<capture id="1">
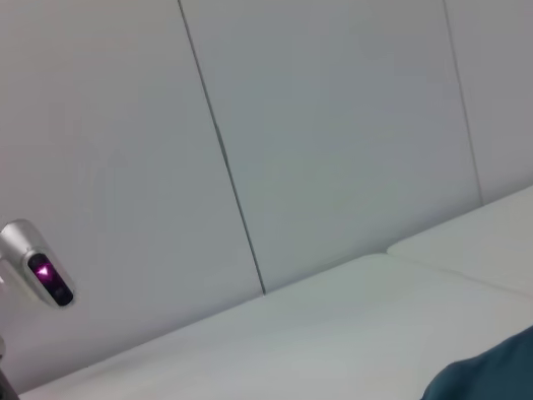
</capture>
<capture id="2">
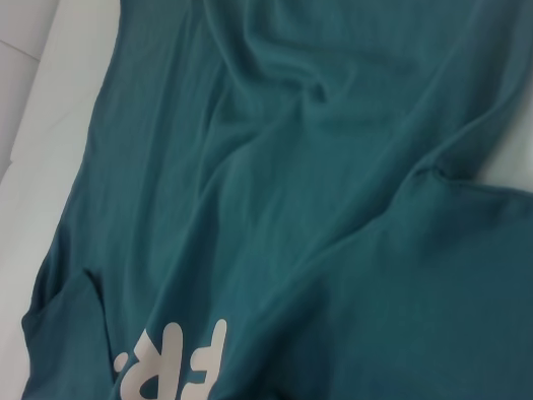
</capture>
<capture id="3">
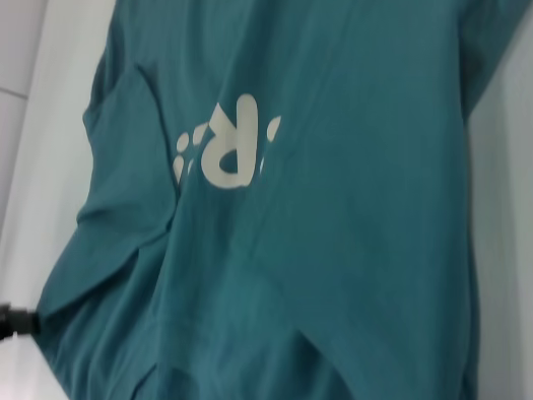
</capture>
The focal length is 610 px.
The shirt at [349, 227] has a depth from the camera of 25.8 cm.
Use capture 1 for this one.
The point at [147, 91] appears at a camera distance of 79.2 cm.
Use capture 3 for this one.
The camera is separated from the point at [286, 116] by 31.5 cm.
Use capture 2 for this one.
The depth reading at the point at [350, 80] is 32.0 cm.
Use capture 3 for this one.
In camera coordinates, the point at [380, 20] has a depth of 27.0 cm.
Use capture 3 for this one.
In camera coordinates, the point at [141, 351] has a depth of 39.6 cm.
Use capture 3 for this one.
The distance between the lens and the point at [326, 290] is 26.2 cm.
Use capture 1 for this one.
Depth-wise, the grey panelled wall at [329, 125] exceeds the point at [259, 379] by 27.3 cm.
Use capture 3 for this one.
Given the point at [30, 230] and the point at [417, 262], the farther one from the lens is the point at [30, 230].
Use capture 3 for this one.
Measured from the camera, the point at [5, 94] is 90.9 cm away.
